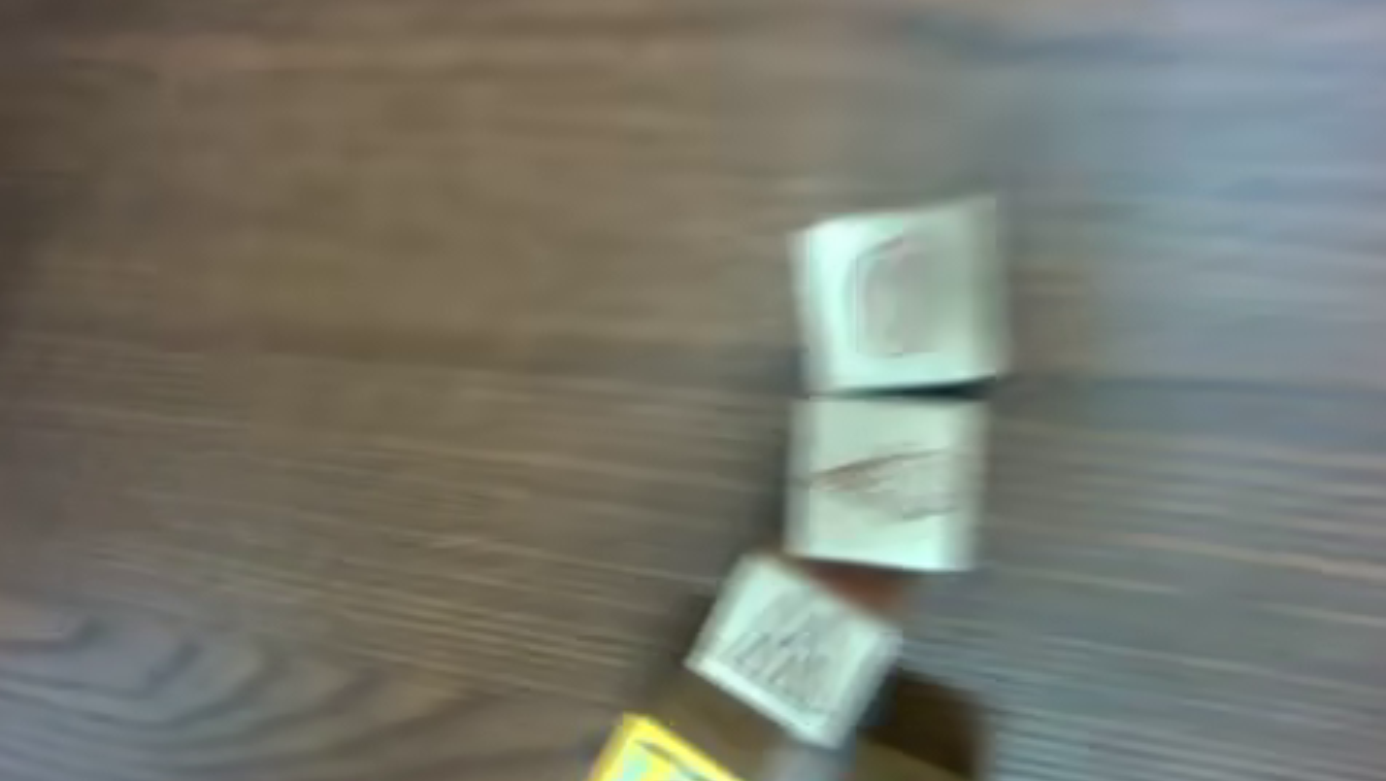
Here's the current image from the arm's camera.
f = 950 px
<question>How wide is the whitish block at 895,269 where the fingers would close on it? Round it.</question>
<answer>approximately 0.03 m</answer>
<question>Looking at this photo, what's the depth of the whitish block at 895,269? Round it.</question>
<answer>approximately 0.16 m</answer>
